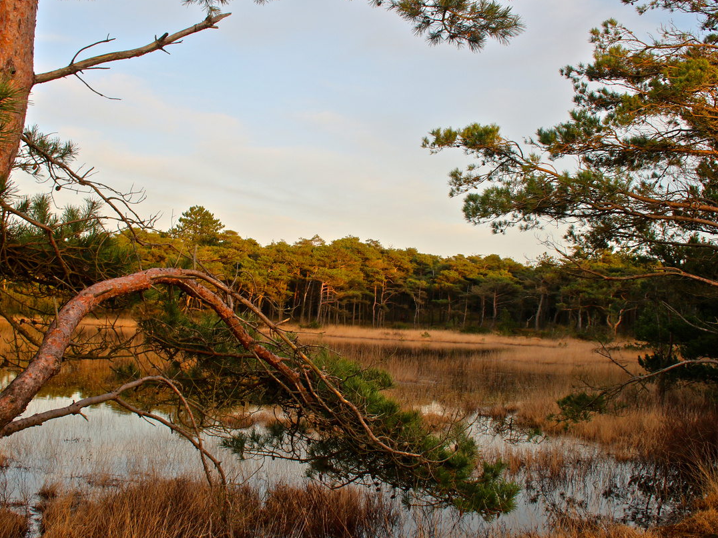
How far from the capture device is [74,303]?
8.87ft

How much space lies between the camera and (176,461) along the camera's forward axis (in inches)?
314

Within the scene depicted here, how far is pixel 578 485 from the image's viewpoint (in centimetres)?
798

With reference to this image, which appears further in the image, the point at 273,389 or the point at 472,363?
the point at 472,363

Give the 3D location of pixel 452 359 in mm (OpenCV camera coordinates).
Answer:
(4309, 4206, 25382)

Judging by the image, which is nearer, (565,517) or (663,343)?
(565,517)

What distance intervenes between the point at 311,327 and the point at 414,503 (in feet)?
116

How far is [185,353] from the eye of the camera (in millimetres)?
4316

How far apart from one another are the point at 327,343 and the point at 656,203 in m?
24.0

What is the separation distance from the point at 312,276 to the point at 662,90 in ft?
139

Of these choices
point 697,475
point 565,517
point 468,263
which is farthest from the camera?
point 468,263

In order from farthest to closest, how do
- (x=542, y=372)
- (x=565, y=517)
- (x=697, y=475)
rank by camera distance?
(x=542, y=372)
(x=697, y=475)
(x=565, y=517)

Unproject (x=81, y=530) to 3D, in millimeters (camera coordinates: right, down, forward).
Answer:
(-2540, 2397, 4941)

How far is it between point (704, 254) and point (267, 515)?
808 cm

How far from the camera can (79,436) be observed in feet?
31.0

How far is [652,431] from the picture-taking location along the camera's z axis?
406 inches

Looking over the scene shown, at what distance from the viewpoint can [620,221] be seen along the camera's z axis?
7618 mm

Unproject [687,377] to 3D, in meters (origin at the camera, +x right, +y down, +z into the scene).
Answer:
(6.32, 2.10, 10.69)

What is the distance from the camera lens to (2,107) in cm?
198

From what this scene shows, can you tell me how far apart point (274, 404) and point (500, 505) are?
211cm

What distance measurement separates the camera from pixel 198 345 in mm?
4202

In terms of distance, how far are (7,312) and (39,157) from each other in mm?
1303

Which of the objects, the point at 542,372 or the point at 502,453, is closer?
the point at 502,453
